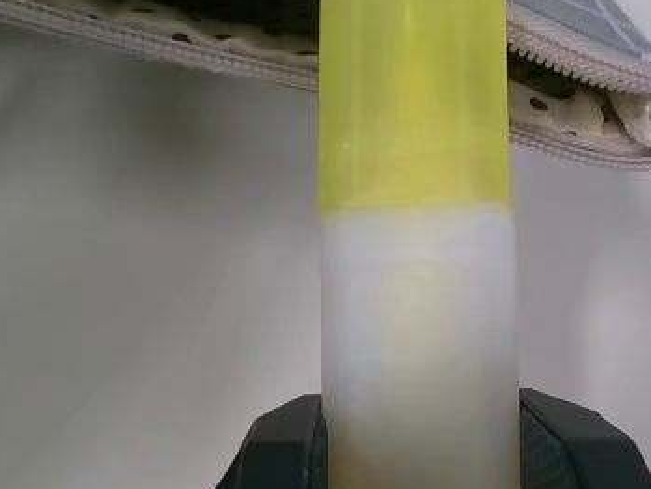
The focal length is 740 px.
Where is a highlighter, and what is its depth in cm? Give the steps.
Position in the image: (415, 181)
Endpoints: (323, 379), (515, 376)
Size in the image = √((515 − 323)² + (379 − 376)²) = 192 px
Physical size ≈ 2.3 cm
Depth = focal length × physical size / size in the image = 740 × 2.3 / 192 = 8.9 cm
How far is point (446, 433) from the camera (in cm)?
8.5
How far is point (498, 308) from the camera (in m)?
0.089
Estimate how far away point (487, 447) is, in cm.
8.6
